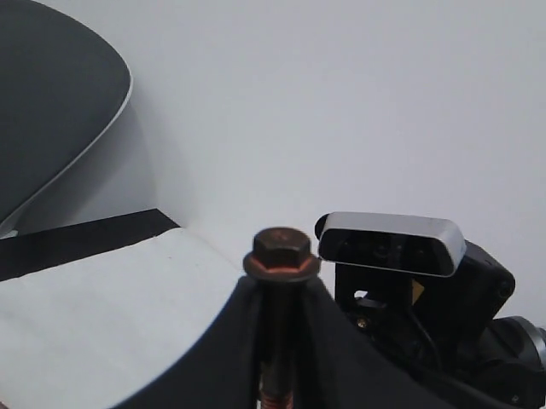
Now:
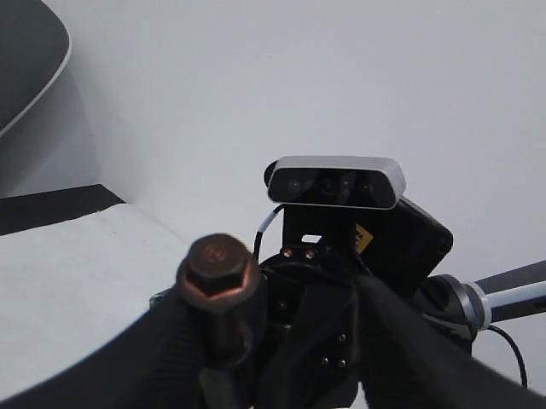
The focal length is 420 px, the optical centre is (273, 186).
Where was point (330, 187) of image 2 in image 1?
moved
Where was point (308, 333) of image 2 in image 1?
moved
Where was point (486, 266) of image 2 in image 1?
out of view
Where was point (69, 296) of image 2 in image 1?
[128, 322]
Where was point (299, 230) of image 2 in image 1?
moved
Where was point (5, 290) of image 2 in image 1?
[70, 317]
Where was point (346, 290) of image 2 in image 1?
moved
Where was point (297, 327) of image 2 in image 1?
moved
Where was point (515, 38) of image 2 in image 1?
out of view
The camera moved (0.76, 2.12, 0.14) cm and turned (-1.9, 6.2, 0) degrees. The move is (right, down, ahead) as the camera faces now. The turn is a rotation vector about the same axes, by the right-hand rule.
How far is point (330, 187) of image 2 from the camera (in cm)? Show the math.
Match in image 1: it moved, so can't triangulate
Depth by eye ≈ 22.8 cm
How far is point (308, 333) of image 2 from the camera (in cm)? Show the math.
Match in image 1: it moved, so can't triangulate
Depth by eye ≈ 16.8 cm
